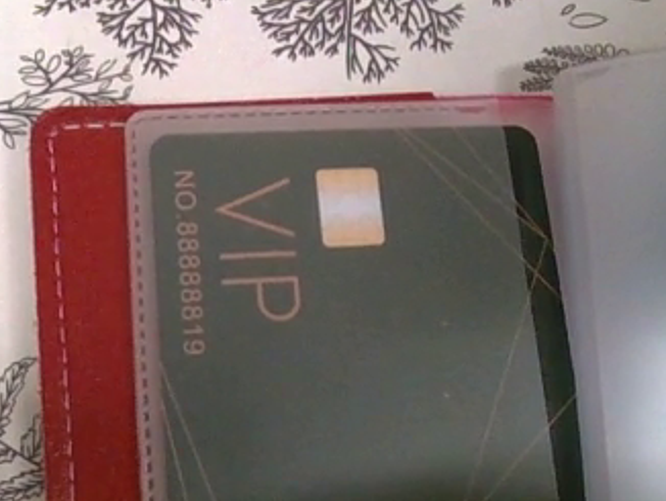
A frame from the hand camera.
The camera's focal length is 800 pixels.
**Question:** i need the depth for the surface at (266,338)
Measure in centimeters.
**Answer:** 10.2 centimeters

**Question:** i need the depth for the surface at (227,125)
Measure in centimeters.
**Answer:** 11.0 centimeters

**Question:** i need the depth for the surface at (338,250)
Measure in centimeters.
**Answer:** 10.7 centimeters

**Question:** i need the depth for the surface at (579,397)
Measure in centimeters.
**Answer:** 10.7 centimeters

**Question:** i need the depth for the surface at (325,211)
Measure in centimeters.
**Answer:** 10.9 centimeters

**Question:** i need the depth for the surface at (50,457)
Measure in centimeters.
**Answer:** 9.4 centimeters

